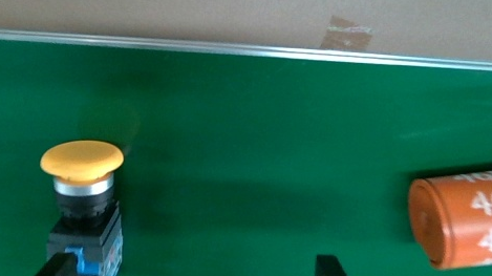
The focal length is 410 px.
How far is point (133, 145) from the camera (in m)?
0.215
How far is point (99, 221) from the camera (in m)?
0.204
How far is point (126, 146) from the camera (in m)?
0.215
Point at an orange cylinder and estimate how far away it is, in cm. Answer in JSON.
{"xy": [487, 216], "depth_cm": 19.1}
